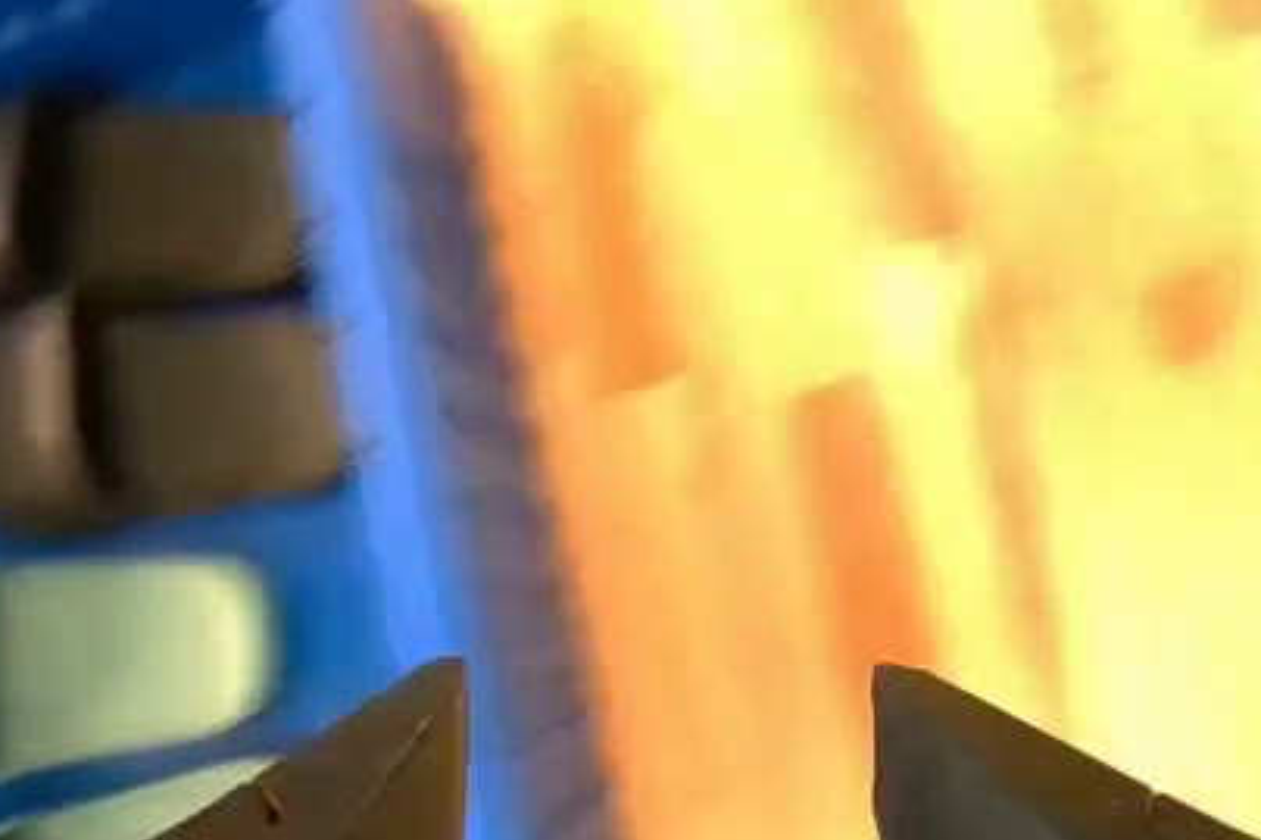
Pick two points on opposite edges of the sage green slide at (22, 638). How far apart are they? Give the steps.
True size ≈ 9.5 cm
Edges: (7, 566), (49, 765)
Size in the image = √((49 − 7)² + (765 − 566)²) = 203 px
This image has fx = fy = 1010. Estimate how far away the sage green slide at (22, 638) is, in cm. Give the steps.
Depth = focal length × true size / size in the image = 1010 × 9.5 / 203 = 47.3 cm
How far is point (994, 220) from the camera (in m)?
0.394
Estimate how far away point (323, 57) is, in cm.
26.1
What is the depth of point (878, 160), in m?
0.408
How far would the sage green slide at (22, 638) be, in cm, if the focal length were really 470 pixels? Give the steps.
Depth = focal length × true size / size in the image = 470 × 9.5 / 203 = 22.0 cm
